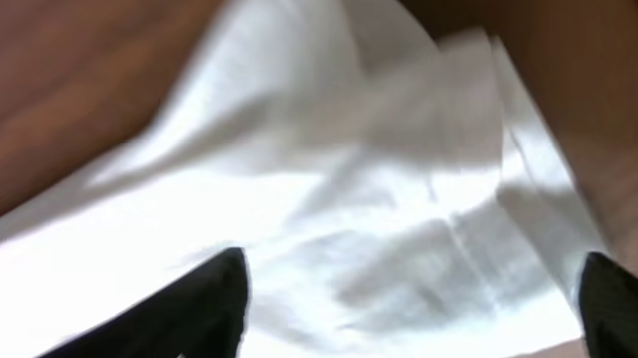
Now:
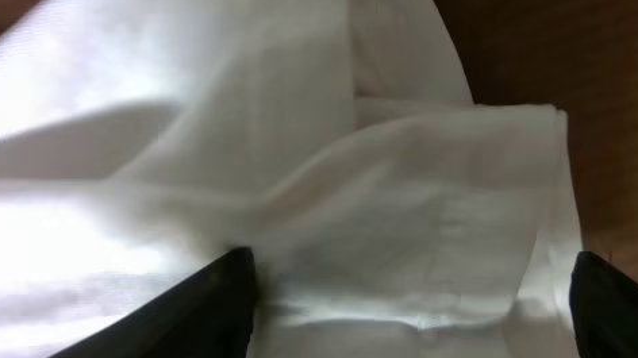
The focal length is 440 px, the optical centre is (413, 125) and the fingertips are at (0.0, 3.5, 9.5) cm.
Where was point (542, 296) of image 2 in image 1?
[522, 172]
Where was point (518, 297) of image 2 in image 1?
[503, 175]
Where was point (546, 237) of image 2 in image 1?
[509, 120]
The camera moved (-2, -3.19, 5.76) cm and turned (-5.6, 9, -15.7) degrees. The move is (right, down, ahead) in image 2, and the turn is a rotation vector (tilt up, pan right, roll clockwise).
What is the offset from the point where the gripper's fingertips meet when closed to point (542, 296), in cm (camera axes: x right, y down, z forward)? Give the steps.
In image 1: (522, 172)
Lens distortion: small
Corrected for the turn = (522, 172) rotated by (5.6, -9, 15.7) degrees = (441, 146)
Disparity in y = 146 − 296 = -150 px
Pixels from centre = 146 − 125 = 21 px
Depth = (focal length × move down − pixels from centre × move ahead) ÷ disparity = (440 × (-3.19) − 21 × 5.76) ÷ (-150) = (-1403.6 − 120.96) ÷ (-150) = -1524.56 ÷ (-150) = 10.2 cm
Right of the camera = (x − centre x) × depth ÷ focal length = (542 − 413) × 10.2 ÷ 440 = 3.0 cm
Down from the camera = (y − centre y) × depth ÷ focal length = (296 − 125) × 10.2 ÷ 440 = 4.0 cm
From the fingertips = (right, down, depth) − fingertips = (3.0, 4.0, 10.2) − (0.0, 3.5, 9.5) = (3.0, 0.5, 0.7) cm
Between the fingers? maybe
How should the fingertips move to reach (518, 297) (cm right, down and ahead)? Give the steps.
In image 1: (503, 175)
Lens distortion: small
Corrected for the turn = (503, 175) rotated by (5.6, -9, 15.7) degrees = (422, 144)
Disparity in y = 144 − 297 = -153 px
Pixels from centre = 144 − 125 = 19 px
Depth = (focal length × move down − pixels from centre × move ahead) ÷ disparity = (440 × (-3.19) − 19 × 5.76) ÷ (-153) = (-1403.6 − 109.44) ÷ (-153) = -1513.04 ÷ (-153) = 9.9 cm
Right of the camera = (x − centre x) × depth ÷ focal length = (518 − 413) × 9.9 ÷ 440 = 2.4 cm
Down from the camera = (y − centre y) × depth ÷ focal length = (297 − 125) × 9.9 ÷ 440 = 3.9 cm
From the fingertips = (right, down, depth) − fingertips = (2.4, 3.9, 9.9) − (0.0, 3.5, 9.5) = (2.4, 0.4, 0.4) cm
Between the fingers? maybe
